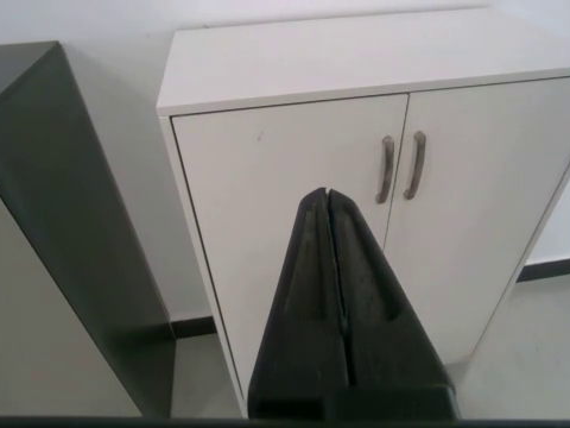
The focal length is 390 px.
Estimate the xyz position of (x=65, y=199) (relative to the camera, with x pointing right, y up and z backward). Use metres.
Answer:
(-0.296, 0.020, -0.541)

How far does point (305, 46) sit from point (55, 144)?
0.351 m

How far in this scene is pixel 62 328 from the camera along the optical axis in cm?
56.1

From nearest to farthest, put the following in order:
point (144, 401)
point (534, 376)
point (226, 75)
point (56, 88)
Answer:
1. point (226, 75)
2. point (56, 88)
3. point (144, 401)
4. point (534, 376)

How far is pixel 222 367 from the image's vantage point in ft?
3.318

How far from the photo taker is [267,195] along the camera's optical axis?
46.1 cm

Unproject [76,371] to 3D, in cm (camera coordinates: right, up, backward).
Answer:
(-33.5, -25.3, -63.9)

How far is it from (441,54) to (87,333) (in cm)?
60.5

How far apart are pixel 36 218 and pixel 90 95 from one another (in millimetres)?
268

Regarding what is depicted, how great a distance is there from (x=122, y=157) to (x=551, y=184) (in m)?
0.683

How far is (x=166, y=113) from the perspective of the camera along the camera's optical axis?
0.376 metres

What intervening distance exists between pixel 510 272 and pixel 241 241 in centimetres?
45.8

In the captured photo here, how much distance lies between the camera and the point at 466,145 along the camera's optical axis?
1.519 feet

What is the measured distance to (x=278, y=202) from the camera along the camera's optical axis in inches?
18.59

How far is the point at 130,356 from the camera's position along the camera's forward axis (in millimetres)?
712

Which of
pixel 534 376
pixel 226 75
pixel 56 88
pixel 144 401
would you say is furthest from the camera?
pixel 534 376

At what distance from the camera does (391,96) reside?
1.332 ft

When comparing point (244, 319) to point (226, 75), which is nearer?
point (226, 75)

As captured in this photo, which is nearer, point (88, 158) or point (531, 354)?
point (88, 158)

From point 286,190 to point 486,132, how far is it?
0.242 meters

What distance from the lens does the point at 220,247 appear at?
0.502m

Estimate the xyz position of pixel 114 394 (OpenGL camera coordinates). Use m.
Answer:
(-0.302, -0.319, -0.703)

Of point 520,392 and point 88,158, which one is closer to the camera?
point 88,158
